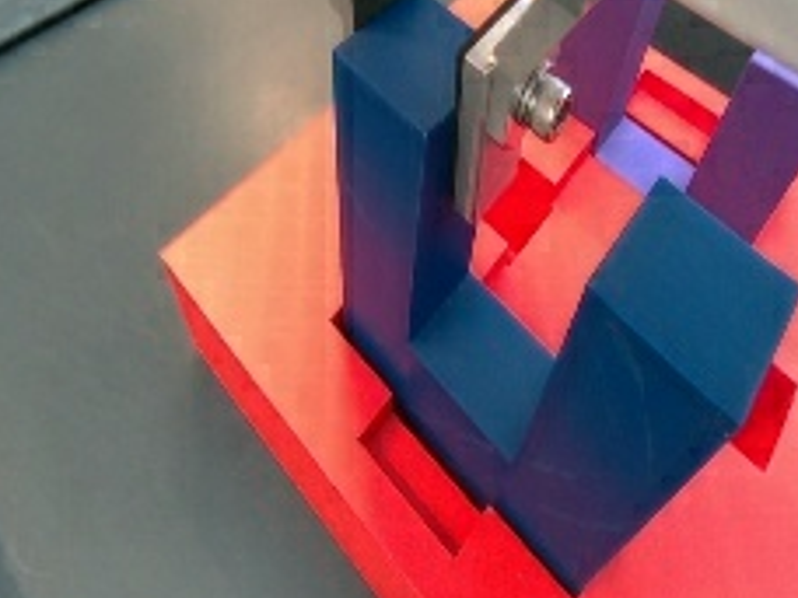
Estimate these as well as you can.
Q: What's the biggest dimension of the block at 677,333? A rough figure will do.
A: 0.09 m.
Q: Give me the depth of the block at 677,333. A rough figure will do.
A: 0.10 m.
